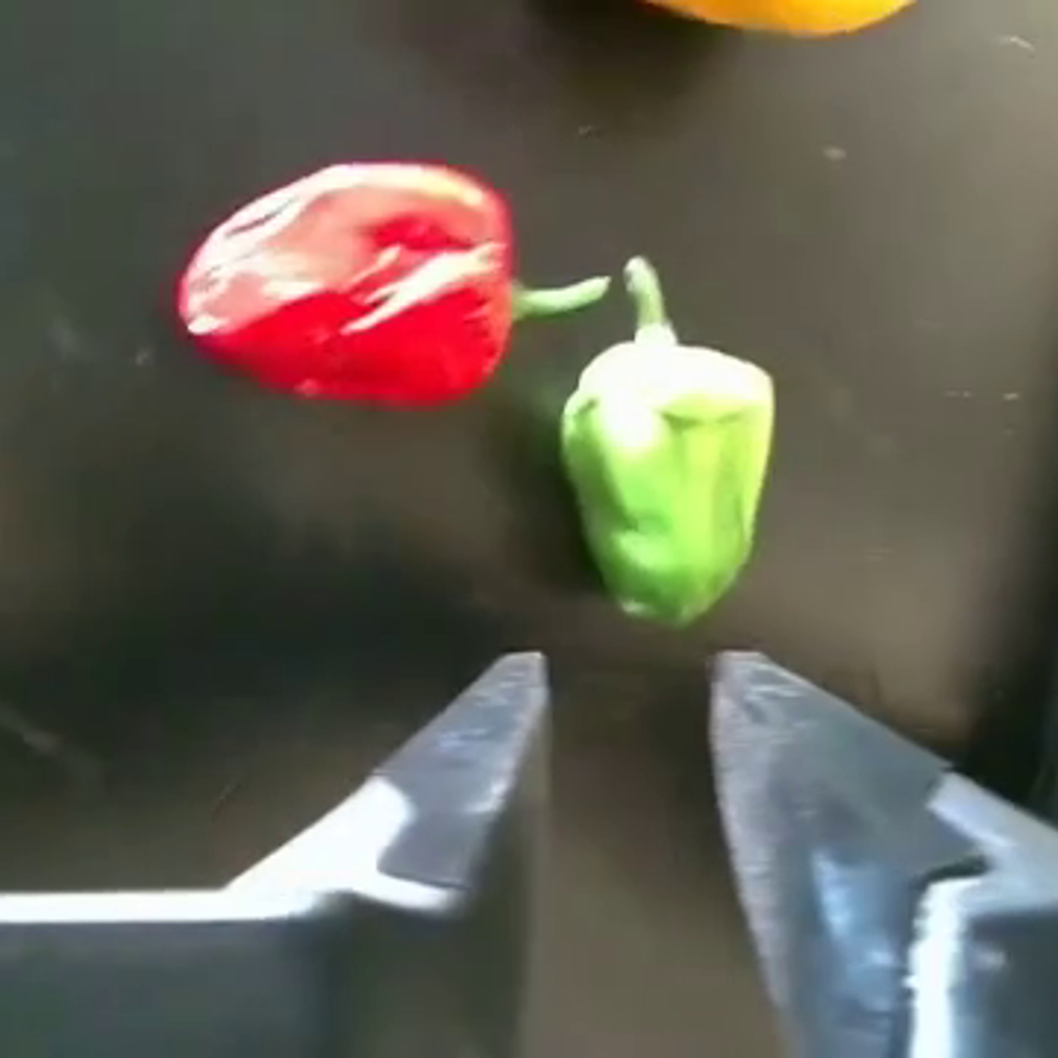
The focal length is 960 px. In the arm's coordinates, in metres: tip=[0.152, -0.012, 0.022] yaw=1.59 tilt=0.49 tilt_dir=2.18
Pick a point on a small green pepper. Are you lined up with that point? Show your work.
Small green pepper: pixel (668, 421)
Going straight down, the gripper lands at: (536, 636)
Error right in the image ≈ 0.006 m
Error up in the image ≈ 0.032 m
Image right, in the arm's axes = (cos(yaw), sin(yaw)) = (cos(1.59), sin(1.59)) = (-0.019, 1.000)
Image up, in the arm's axes = (-sin(yaw), cos(yaw)) = (-1.000, -0.019)
Move = error right × image right + error up × image up = 0.006 × (-0.019, 1.000) + 0.032 × (-1.000, -0.019) = (-0.032, 0.005) m
Target = tip + move = (0.152, -0.012) + (-0.032, 0.005) = (0.120, -0.007) m
Length of the move = √((-0.032)² + 0.005²) = 0.032 m
Lined up (within 0.02 m)? 0.032 ≥ 0.02, so no
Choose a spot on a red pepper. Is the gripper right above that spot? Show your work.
Red pepper: pixel (354, 298)
Going straight down, the gripper lands at: (536, 636)
Error right in the image ≈ -0.030 m
Error up in the image ≈ 0.045 m
Image right, in the arm's axes = (cos(yaw), sin(yaw)) = (cos(1.59), sin(1.59)) = (-0.019, 1.000)
Image up, in the arm's axes = (-sin(yaw), cos(yaw)) = (-1.000, -0.019)
Move = error right × image right + error up × image up = -0.030 × (-0.019, 1.000) + 0.045 × (-1.000, -0.019) = (-0.044, -0.031) m
Target = tip + move = (0.152, -0.012) + (-0.044, -0.031) = (0.108, -0.043) m
Length of the move = √((-0.044)² + (-0.031)²) = 0.054 m
Lined up (within 0.02 m)? 0.054 ≥ 0.02, so no
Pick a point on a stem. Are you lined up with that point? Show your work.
Stem: pixel (562, 298)
Going straight down, the gripper lands at: (536, 636)
Error right in the image ≈ 0.004 m
Error up in the image ≈ 0.050 m
Image right, in the arm's axes = (cos(yaw), sin(yaw)) = (cos(1.59), sin(1.59)) = (-0.019, 1.000)
Image up, in the arm's axes = (-sin(yaw), cos(yaw)) = (-1.000, -0.019)
Move = error right × image right + error up × image up = 0.004 × (-0.019, 1.000) + 0.050 × (-1.000, -0.019) = (-0.050, 0.003) m
Target = tip + move = (0.152, -0.012) + (-0.050, 0.003) = (0.102, -0.009) m
Length of the move = √((-0.050)² + 0.003²) = 0.050 m
Lined up (within 0.02 m)? 0.050 ≥ 0.02, so no
